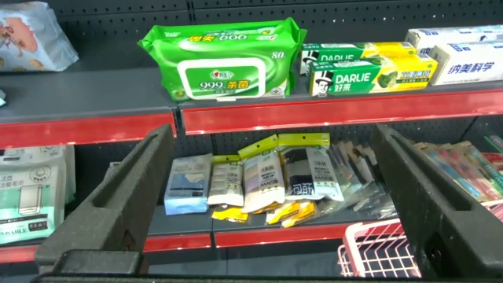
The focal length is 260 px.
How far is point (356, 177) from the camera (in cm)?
75.4
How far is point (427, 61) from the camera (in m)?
0.392
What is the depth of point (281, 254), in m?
0.989
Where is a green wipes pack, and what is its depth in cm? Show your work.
Location: (224, 58)
Edges: (158, 65), (297, 56)
Apparent size = sqrt((297 - 158)**2 + (65 - 56)**2) = 139 px
Physical size ~ 18.0 cm
Distance = focal length * physical size / apparent size = 260 * 18.0 / 139 = 33.7 cm
